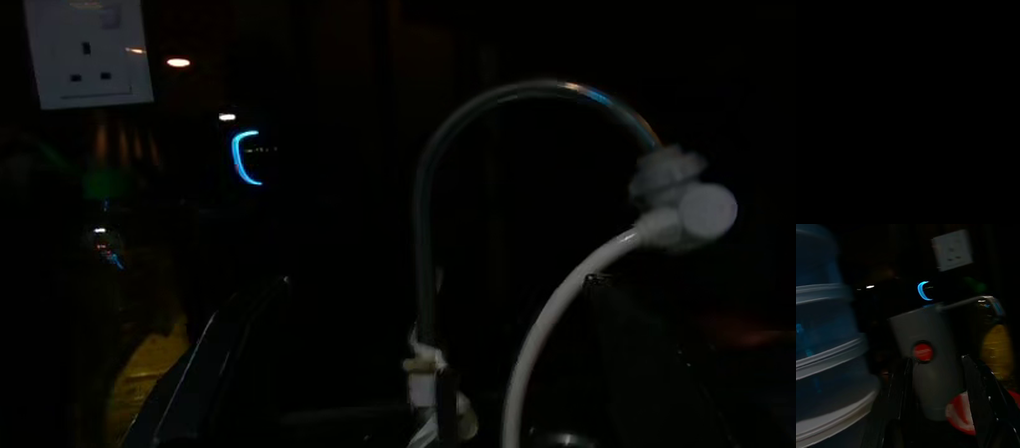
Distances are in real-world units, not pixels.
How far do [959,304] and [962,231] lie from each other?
0.736ft

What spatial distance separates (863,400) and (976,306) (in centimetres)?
30.4

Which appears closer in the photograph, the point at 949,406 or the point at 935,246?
the point at 949,406

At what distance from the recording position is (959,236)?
0.484 m

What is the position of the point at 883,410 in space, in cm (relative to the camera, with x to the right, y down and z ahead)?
(-0.8, 2.6, 6.6)

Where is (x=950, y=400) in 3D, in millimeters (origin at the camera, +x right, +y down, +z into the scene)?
(94, 144, 414)

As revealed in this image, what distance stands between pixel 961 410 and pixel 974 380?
0.969ft

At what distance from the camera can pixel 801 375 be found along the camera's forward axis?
0.942 feet

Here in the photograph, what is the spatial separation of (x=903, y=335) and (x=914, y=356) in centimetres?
5.1

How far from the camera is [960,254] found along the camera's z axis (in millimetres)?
486

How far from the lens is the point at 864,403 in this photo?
1.135 feet

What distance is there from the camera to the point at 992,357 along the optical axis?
1.395 feet

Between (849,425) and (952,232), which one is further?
(952,232)

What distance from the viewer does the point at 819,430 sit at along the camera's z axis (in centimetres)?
30.2

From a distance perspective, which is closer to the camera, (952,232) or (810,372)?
(810,372)

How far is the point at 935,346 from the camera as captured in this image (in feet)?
1.309

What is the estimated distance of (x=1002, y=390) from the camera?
0.239 feet

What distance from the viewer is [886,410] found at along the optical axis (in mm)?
66

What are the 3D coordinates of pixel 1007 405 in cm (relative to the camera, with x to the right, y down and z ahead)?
(3.6, 2.5, 6.5)

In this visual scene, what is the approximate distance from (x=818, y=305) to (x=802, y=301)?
0.037 metres

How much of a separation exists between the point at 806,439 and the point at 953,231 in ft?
1.782
